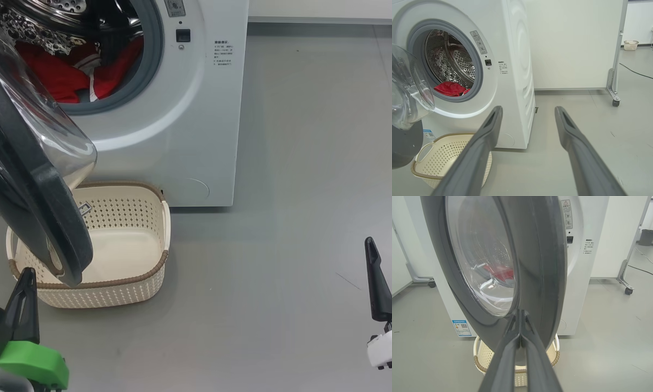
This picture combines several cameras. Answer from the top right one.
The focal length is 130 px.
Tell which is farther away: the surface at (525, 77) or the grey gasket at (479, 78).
the surface at (525, 77)
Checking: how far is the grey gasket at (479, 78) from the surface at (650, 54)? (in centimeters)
264 cm
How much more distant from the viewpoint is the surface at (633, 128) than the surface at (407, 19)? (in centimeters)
26 cm
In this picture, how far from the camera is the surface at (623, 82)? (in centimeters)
128 cm
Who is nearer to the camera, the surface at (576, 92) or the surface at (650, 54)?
the surface at (576, 92)
